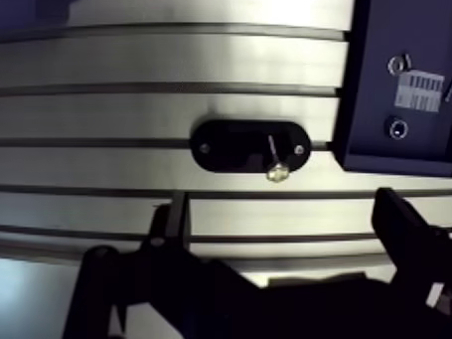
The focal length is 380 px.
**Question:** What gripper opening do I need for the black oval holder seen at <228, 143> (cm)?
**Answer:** 4.4 centimetres

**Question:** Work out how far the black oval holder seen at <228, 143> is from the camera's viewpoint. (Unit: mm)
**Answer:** 319 millimetres

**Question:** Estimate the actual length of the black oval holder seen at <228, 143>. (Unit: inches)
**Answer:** 4.1 inches

